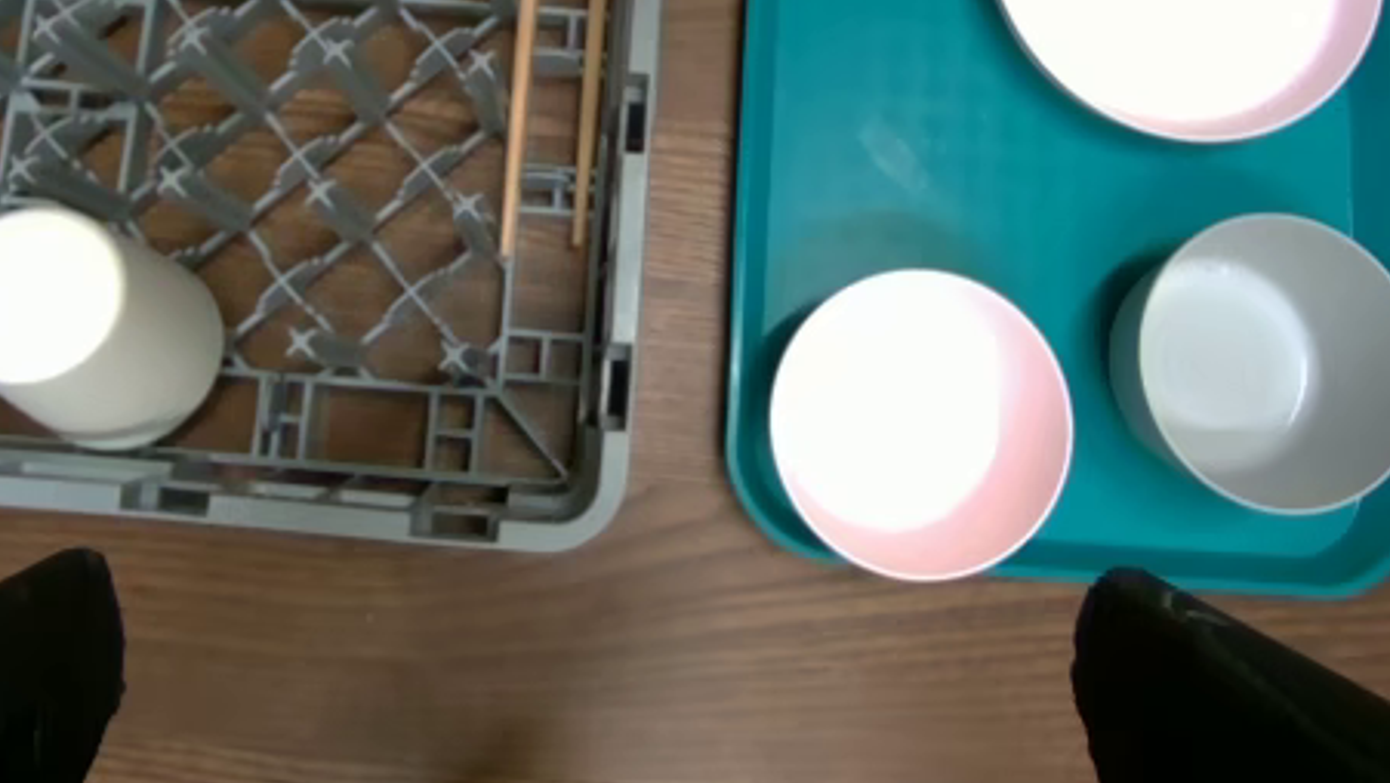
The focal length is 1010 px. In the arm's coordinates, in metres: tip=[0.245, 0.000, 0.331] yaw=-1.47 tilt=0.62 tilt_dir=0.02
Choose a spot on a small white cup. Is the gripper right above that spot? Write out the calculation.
Small white cup: at (78, 315)
Where the gripper would land: (556, 459)
Offset right in the picture ≈ -0.147 m
Offset up in the picture ≈ 0.046 m
Picture right, in the arm's axes = (cos(yaw), sin(yaw)) = (cos(-1.47), sin(-1.47)) = (0.101, -0.995)
Picture up, in the arm's axes = (-sin(yaw), cos(yaw)) = (0.995, 0.101)
Move = offset right × picture right + offset up × picture up = -0.147 × (0.101, -0.995) + 0.046 × (0.995, 0.101) = (0.031, 0.151) m
Goal = tip + move = (0.245, 0.000) + (0.031, 0.151) = (0.276, 0.151) m
Length of the move = √(0.031² + 0.151²) = 0.154 m
Lined up (within 0.02 m)? 0.154 ≥ 0.02, so no
